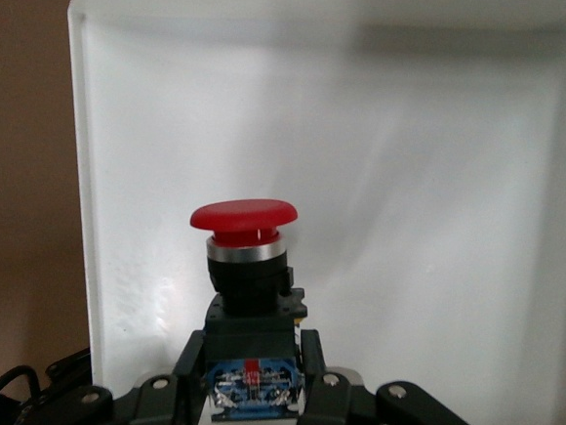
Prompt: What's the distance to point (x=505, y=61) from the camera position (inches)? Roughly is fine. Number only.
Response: 8

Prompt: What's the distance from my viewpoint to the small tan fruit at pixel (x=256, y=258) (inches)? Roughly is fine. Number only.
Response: Not in view

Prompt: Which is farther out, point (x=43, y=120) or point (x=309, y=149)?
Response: point (x=43, y=120)

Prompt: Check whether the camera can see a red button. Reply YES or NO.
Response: YES

